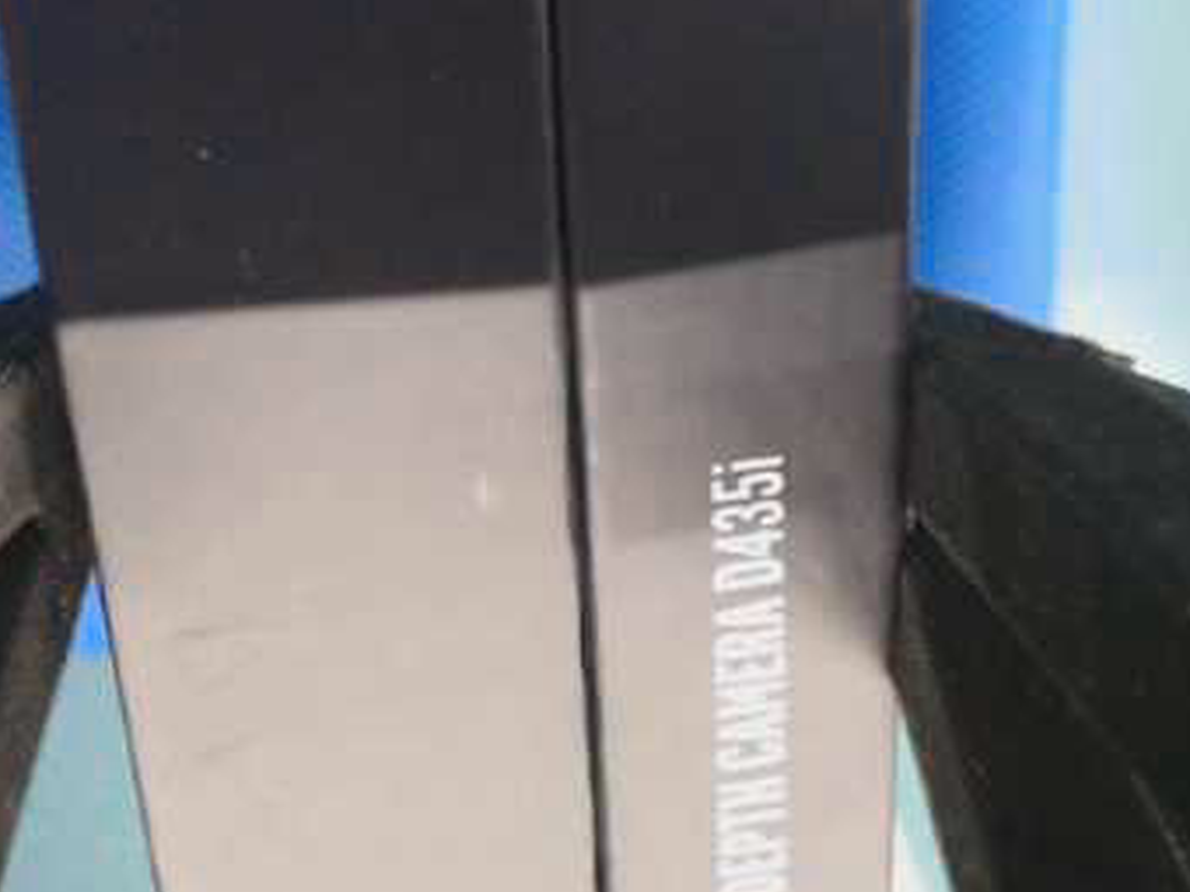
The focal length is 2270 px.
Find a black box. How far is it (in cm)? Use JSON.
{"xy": [232, 246], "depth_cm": 13.2}
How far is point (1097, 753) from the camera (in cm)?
13.0
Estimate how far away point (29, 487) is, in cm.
15.3
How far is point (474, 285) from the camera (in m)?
0.135
